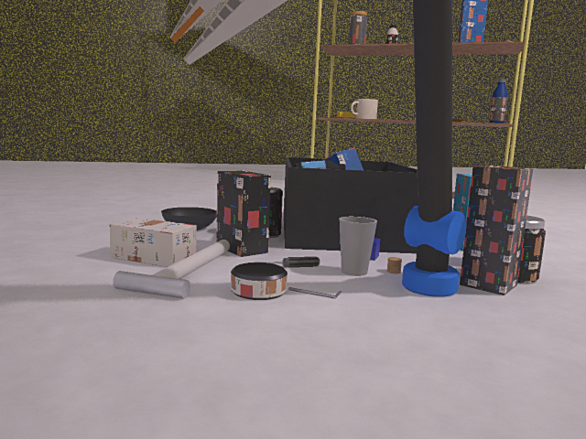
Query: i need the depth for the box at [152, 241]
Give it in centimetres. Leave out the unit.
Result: 82.5
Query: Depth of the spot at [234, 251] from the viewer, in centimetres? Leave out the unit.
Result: 92.6
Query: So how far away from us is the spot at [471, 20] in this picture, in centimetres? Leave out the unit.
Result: 189.4
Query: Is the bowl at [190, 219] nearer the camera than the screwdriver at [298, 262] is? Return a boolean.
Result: false
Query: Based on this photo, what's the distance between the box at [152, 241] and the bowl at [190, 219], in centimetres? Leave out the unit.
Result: 26.0
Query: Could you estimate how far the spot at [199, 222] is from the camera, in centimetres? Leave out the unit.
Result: 109.4
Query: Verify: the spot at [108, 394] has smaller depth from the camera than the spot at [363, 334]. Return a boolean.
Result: true
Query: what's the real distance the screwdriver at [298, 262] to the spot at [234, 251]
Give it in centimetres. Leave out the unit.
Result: 14.5
